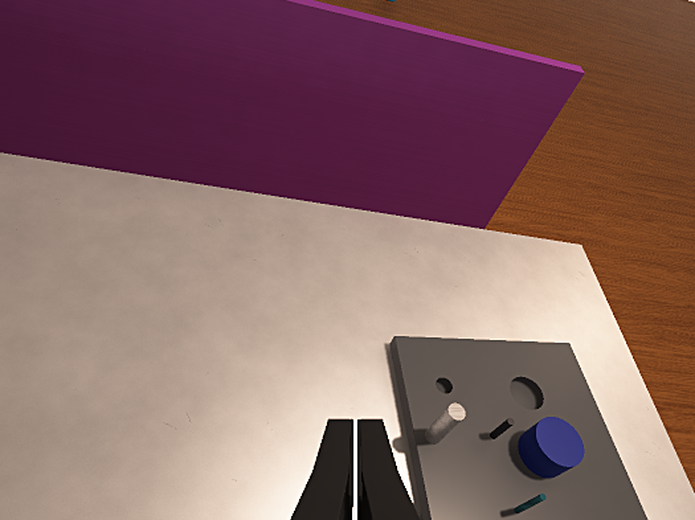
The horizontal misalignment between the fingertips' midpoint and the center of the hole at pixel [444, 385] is 22.7 centimetres.
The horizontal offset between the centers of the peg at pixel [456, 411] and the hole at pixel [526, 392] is 11.3 centimetres.
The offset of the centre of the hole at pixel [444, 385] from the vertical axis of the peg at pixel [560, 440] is 10.0 centimetres.
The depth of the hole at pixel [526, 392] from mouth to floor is 0.9 centimetres.
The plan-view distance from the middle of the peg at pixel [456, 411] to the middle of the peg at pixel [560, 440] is 9.9 centimetres.
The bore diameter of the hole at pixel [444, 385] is 1.6 centimetres.
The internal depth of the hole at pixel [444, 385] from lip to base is 1.0 centimetres.
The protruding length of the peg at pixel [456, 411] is 4.9 centimetres.
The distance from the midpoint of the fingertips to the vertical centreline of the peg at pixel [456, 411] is 18.0 centimetres.
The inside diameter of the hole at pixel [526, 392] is 3.4 centimetres.
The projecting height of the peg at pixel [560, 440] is 2.9 centimetres.
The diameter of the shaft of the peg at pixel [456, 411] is 1.4 centimetres.
